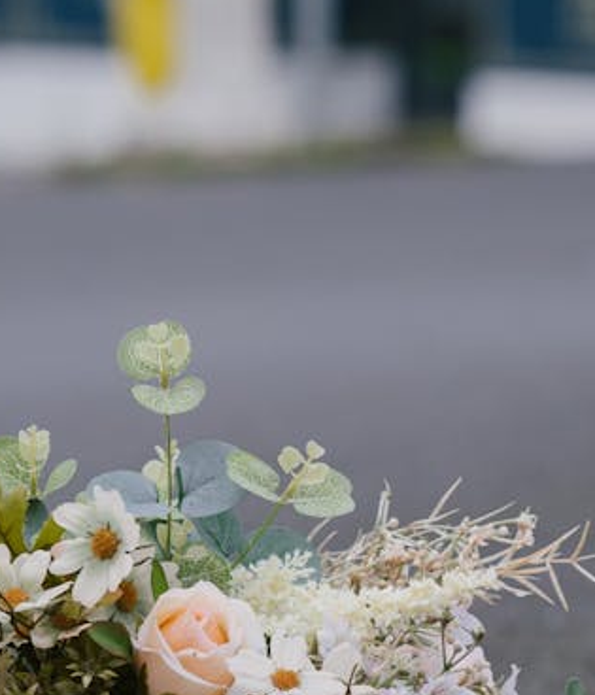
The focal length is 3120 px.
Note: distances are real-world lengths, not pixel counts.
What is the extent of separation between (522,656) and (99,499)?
2.73 metres

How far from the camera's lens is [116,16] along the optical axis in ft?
74.4

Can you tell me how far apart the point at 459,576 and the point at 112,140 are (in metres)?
19.9

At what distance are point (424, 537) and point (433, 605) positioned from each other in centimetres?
44

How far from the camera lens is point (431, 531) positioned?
4002 mm

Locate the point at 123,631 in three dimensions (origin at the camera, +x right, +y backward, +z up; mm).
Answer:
(-197, -3528, -322)

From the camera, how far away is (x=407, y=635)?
3.60 meters

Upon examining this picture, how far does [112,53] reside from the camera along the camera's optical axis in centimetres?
2462

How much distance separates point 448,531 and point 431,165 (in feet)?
53.9

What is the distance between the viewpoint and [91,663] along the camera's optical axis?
11.7ft

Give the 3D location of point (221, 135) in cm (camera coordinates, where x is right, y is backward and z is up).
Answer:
(-53, -2213, 150)

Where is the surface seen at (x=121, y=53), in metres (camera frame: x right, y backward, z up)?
(-1.27, -22.71, 2.12)

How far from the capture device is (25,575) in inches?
138

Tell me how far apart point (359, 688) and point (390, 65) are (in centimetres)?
2131

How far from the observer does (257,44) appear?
22390 millimetres

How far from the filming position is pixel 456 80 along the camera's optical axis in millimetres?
24436

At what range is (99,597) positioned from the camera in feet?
11.4

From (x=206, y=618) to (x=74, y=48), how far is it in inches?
847
